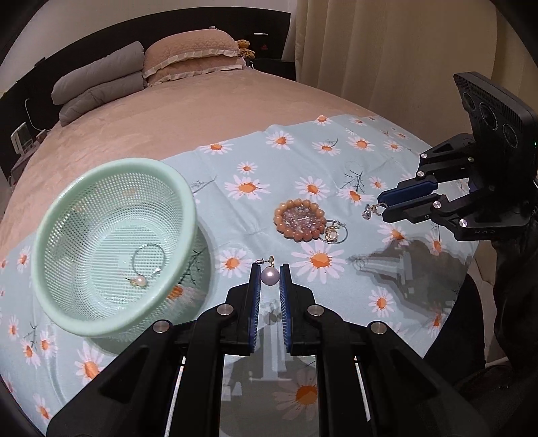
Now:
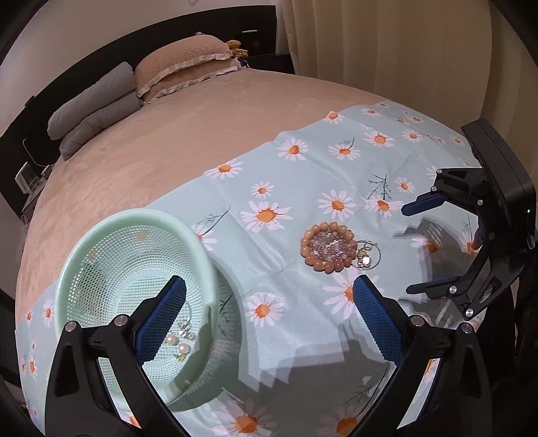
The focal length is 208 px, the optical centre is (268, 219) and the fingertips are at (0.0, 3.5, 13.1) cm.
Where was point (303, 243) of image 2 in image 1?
[277, 213]
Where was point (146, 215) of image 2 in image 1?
[143, 164]
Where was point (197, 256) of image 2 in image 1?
[184, 205]
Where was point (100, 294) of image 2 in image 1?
[80, 240]
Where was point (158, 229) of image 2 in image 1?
[151, 178]
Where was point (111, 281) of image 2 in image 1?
[93, 227]
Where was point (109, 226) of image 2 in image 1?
[104, 171]
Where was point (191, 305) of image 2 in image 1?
[166, 252]
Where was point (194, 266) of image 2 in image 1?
[178, 215]
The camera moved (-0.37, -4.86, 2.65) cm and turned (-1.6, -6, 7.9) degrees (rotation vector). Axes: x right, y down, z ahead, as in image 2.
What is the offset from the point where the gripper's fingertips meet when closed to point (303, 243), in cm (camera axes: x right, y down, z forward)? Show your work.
In image 1: (277, 213)
Lens distortion: small
With the camera's turn undone = (277, 213) rotated by (1.6, 6, -7.9) degrees = (298, 204)
Disparity in y = 204 - 243 = -39 px
Pixels from centre = 204 - 219 = -15 px
Depth = (focal length * move down - pixels from centre * move ahead) / disparity = (208 * (-4.86) - (-15) * 2.65) / (-39) = (-1010.88 - (-39.75)) / (-39) = -971.13 / (-39) = 24.9 cm
Right of the camera ≈ 4.3 cm
Down from the camera ≈ 3.0 cm
Offset = (right, down, depth) - fingertips = (4.3, 3.0, 24.9) - (0.0, 3.5, 13.1) = (4.3, -0.5, 11.8) cm
Between the fingers? no
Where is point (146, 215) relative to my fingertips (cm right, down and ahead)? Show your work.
In image 1: (143, 164)
Lens distortion: too large to triangulate
Depth by eye ≈ 19.7 cm
Right of the camera ≈ -13.2 cm
Down from the camera ≈ -0.4 cm
Offset = (right, down, depth) - fingertips = (-13.2, -0.4, 19.7) - (0.0, 3.5, 13.1) = (-13.2, -3.9, 6.6) cm
Between the fingers? no
